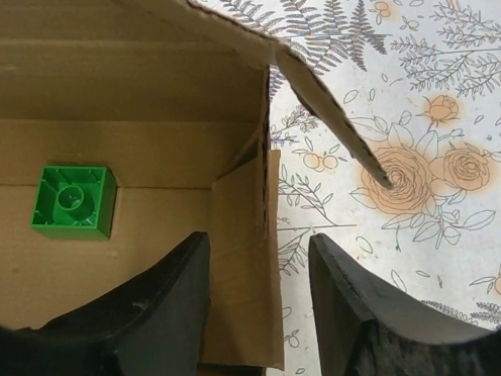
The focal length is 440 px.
Along the image's vertical axis, the box at (19, 60) is displaced from the green cube at (76, 190) in this direction: up.
Horizontal direction the box at (19, 60) must be moved in the image to align with the gripper: right.
Pushing the green cube at (76, 190) to the box at (19, 60) moves it, in depth from the camera, closer
